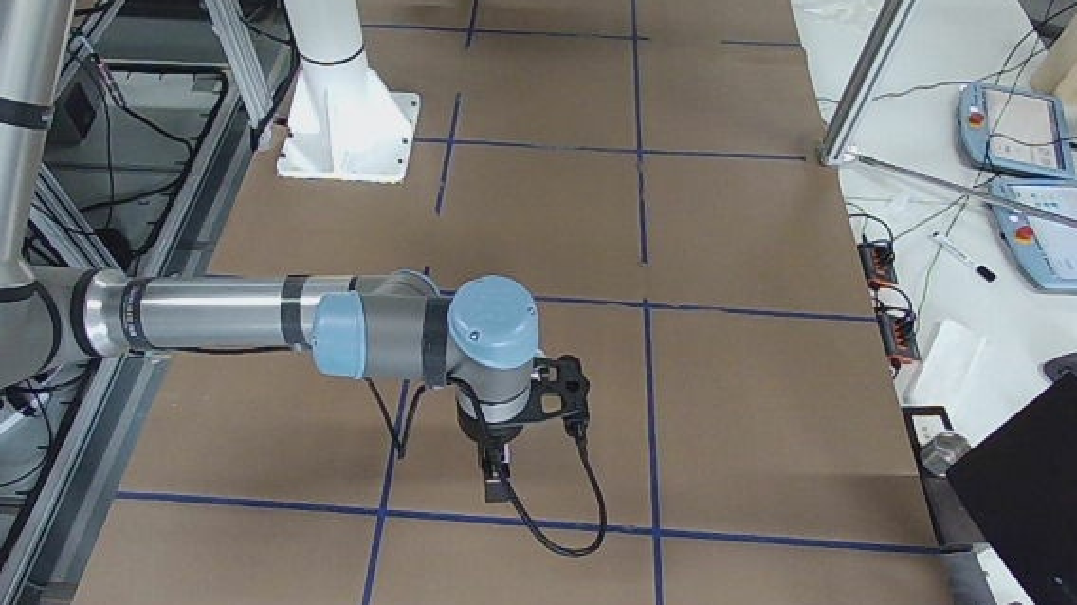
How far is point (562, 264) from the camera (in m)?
1.293
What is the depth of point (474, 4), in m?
1.779
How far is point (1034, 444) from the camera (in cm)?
83.1
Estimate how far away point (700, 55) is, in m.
1.659
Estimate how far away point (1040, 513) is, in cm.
84.8
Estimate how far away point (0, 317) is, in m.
0.602
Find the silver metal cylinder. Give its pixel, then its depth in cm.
(937, 456), 108.0 cm
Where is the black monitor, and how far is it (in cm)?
(1047, 482), 82.3 cm
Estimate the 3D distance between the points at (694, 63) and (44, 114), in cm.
140.2
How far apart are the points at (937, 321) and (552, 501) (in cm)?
85.0
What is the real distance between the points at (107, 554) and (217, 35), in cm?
89.3
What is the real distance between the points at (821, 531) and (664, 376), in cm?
32.3
